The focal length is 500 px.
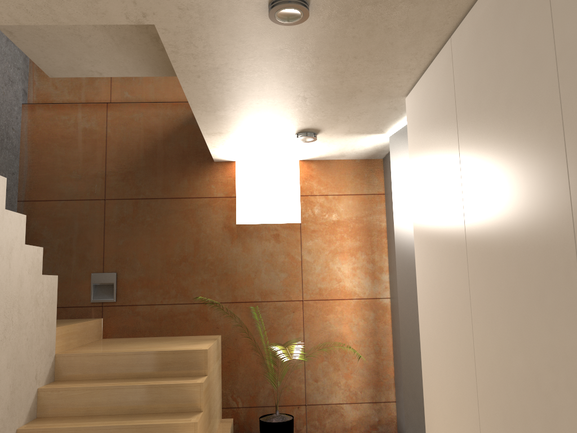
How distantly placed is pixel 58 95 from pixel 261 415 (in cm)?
356

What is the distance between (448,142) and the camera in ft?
8.02

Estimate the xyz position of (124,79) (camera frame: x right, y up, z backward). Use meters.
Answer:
(-1.61, 1.34, -4.89)

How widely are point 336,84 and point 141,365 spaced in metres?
2.29

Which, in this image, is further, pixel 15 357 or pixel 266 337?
pixel 266 337

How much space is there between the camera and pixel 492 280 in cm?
200

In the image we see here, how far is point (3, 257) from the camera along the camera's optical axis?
110 inches

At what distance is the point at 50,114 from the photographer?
4.71m

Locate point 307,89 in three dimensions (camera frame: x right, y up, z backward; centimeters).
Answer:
(12, 77, -302)

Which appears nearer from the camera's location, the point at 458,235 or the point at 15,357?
the point at 458,235

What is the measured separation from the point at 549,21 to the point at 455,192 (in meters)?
0.95

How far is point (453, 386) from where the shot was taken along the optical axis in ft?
8.04

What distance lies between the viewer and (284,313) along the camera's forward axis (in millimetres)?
4544

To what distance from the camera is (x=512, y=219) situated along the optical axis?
183cm

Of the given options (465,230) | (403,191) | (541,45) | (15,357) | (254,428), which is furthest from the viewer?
(254,428)

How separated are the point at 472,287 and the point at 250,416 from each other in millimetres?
2886

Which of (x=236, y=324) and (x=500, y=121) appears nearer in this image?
(x=500, y=121)

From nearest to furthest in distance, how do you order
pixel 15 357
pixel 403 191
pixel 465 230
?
1. pixel 465 230
2. pixel 15 357
3. pixel 403 191

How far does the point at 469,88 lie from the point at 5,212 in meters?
2.55

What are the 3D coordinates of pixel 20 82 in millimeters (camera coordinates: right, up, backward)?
(-2515, 1259, -4681)

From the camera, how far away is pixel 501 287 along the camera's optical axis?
6.32 ft

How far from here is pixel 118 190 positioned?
15.2 ft

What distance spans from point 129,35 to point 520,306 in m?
2.51
